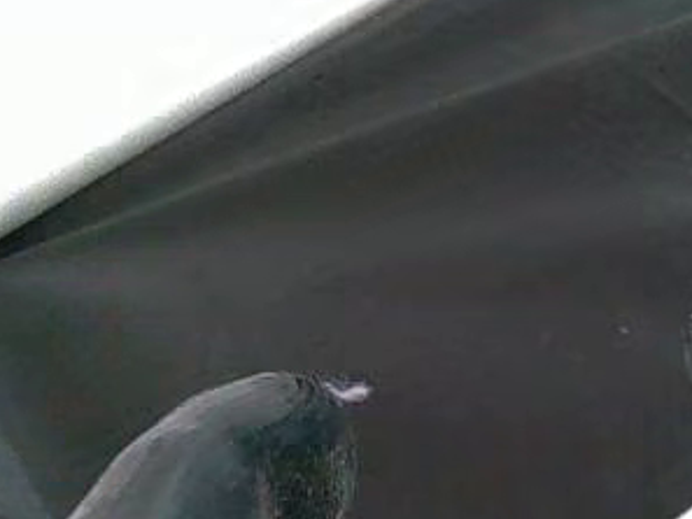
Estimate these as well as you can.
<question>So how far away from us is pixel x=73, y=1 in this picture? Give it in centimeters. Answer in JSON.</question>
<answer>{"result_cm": 68.8}</answer>
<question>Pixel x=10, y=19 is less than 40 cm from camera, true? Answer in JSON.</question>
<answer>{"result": false}</answer>
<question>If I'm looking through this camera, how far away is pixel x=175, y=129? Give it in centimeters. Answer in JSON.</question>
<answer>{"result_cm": 61.1}</answer>
